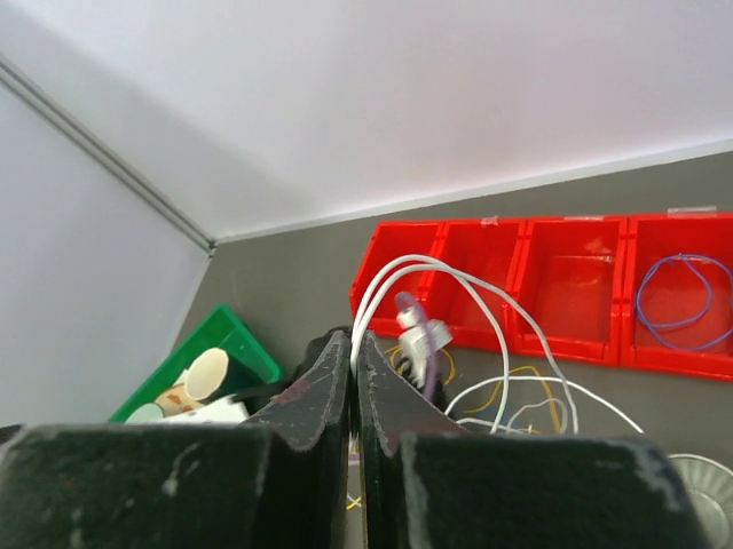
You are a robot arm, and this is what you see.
(1) Camera distance of the surface at x=542, y=48, in mm?
Solution: About 585 mm.
(2) Give me the range from the camera to the surface at x=120, y=191. Measure in mm.
Solution: About 951 mm.
(3) Find the distance between the surface at x=338, y=410 and the camera. Measure in mm.
Solution: About 84 mm.
(4) How far into the scene is the surface at x=670, y=365, counting from the camera, in mm?
Solution: About 474 mm.
(5) Which is the closer of the two, the surface at x=431, y=352 or the surface at x=220, y=308?
Solution: The surface at x=431, y=352.
(6) What's the z-distance of the surface at x=655, y=103 from the camera, in mm?
Solution: About 616 mm.
